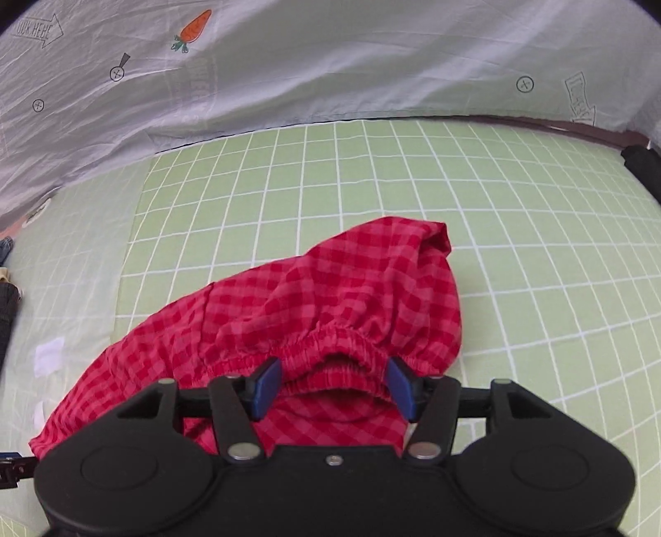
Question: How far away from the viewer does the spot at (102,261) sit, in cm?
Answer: roughly 27 centimetres

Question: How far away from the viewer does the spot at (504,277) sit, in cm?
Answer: roughly 22 centimetres

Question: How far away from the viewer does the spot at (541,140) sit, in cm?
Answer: roughly 35 centimetres

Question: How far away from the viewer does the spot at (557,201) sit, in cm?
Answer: roughly 27 centimetres

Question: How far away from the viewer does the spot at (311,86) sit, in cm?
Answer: roughly 34 centimetres

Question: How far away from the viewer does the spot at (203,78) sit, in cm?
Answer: roughly 32 centimetres

